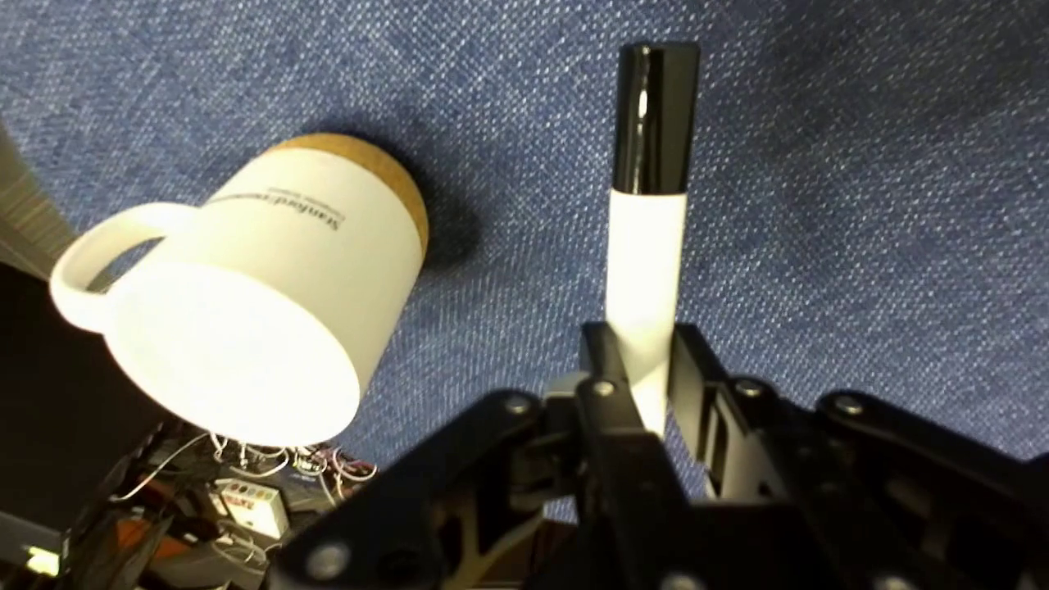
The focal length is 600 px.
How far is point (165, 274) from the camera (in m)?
0.18
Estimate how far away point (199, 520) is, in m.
2.21
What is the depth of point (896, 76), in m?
0.22
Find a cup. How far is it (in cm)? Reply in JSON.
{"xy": [246, 320], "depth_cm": 18.9}
